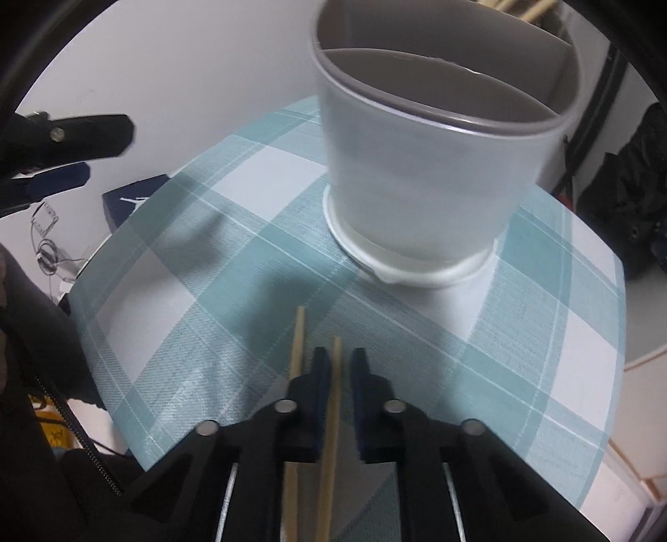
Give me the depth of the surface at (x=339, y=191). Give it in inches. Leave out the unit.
4.6
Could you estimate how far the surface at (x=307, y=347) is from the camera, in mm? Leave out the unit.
130
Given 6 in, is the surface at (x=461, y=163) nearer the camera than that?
yes
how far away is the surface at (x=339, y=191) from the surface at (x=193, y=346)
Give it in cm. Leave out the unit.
11.6
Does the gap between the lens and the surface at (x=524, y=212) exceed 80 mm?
yes
